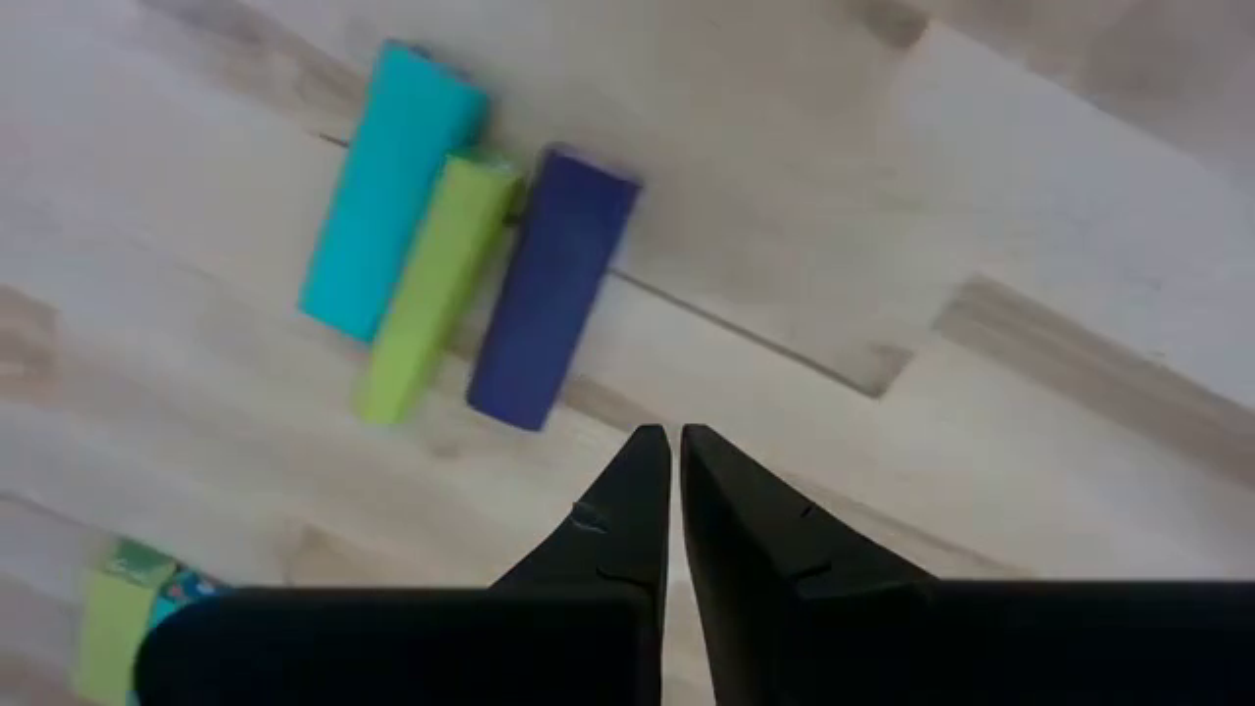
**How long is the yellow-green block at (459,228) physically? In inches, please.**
Around 3.0 inches

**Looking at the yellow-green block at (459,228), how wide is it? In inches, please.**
Around 0.7 inches

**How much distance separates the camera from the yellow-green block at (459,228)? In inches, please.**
Around 5.9 inches

